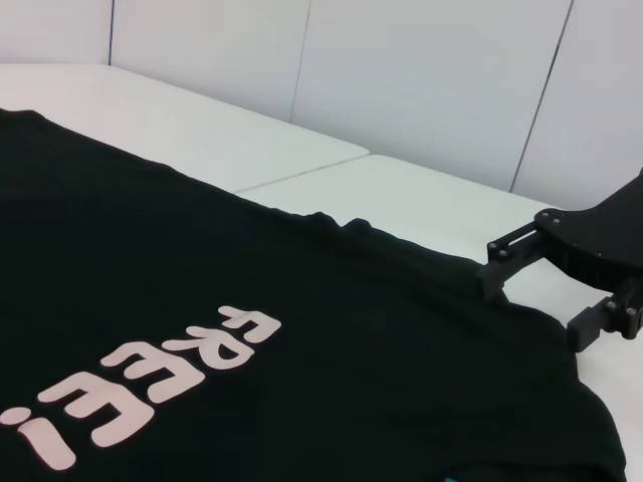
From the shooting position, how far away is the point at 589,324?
0.371 metres

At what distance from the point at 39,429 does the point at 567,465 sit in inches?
10.22

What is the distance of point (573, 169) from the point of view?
0.823 m

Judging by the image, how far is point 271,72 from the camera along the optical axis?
3.226ft

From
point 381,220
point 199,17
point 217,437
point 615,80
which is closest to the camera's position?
point 217,437

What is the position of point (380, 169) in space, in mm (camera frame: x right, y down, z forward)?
(90, -103, 836)

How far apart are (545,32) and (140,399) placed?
0.705 meters

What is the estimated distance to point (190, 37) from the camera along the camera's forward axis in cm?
103.1

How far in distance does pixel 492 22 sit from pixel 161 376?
26.90 inches

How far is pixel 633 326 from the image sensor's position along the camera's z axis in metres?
0.369

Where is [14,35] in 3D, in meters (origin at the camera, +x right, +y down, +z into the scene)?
(-0.476, -0.333, 0.981)

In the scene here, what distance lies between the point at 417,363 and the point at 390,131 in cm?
59.2

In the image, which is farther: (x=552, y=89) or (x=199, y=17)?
(x=199, y=17)

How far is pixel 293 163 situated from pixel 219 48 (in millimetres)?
346

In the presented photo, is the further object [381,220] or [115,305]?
[381,220]

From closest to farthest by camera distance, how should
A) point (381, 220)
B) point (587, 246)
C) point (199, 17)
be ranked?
point (587, 246) → point (381, 220) → point (199, 17)

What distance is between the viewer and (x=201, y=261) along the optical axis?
46.7cm

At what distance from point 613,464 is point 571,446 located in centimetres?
2.2

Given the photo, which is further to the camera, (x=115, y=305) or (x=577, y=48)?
(x=577, y=48)

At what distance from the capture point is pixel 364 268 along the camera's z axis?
49.9cm

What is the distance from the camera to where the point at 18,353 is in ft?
1.075

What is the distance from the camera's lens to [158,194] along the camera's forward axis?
22.84 inches

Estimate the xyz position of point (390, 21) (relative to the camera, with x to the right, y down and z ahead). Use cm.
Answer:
(10.8, -31.7, 87.5)
